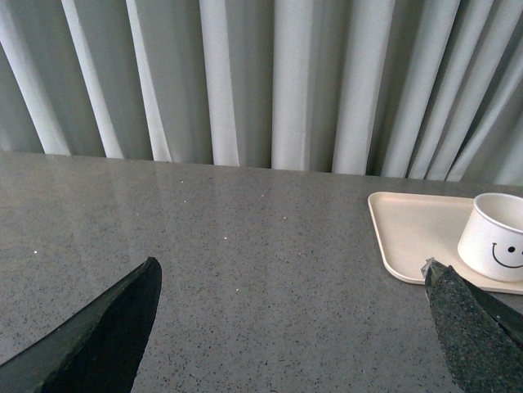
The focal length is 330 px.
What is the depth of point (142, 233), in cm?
50.9
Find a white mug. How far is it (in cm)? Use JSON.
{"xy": [491, 241], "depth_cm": 39.9}
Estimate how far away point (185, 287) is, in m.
0.413
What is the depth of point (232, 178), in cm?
67.7
